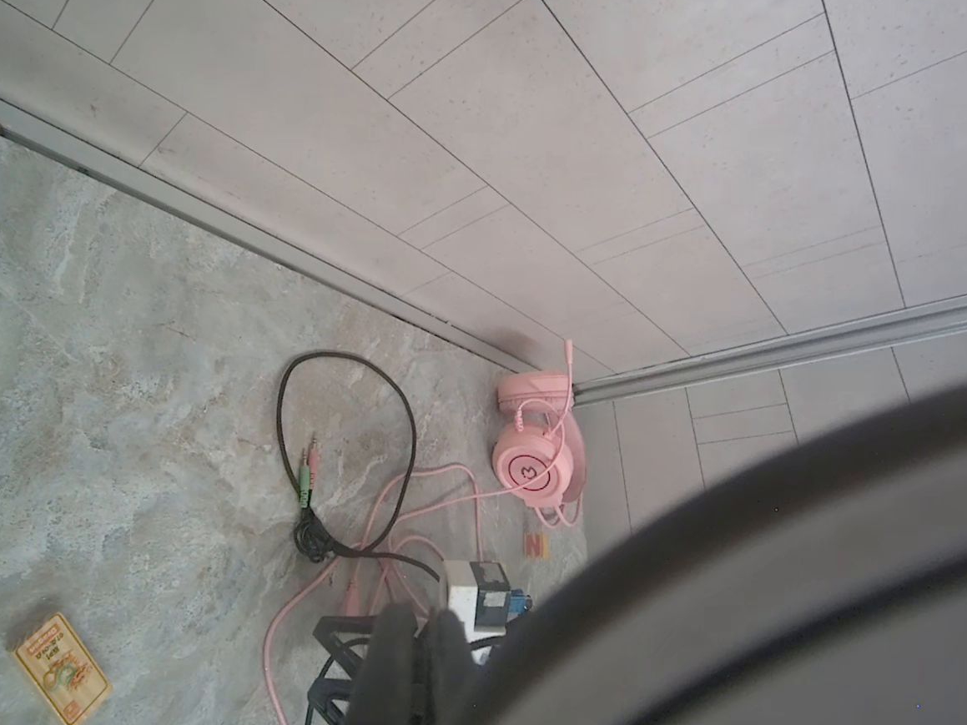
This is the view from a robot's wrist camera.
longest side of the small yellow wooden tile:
5.9 cm
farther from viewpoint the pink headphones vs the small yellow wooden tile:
The pink headphones
